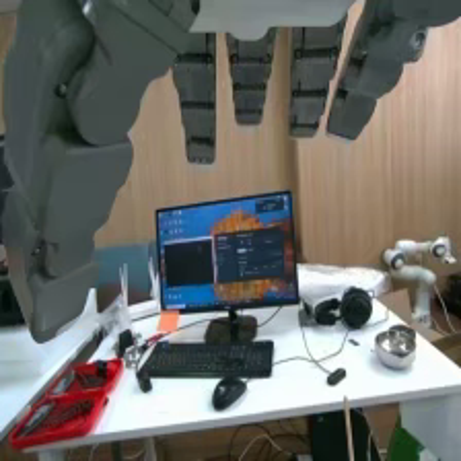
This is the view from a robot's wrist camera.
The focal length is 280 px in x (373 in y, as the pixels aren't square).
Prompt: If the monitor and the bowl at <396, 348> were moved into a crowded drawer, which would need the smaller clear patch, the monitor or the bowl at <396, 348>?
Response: the bowl

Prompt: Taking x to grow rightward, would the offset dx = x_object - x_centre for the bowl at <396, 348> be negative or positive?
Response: positive

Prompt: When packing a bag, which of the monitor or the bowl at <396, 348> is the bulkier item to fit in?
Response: the monitor

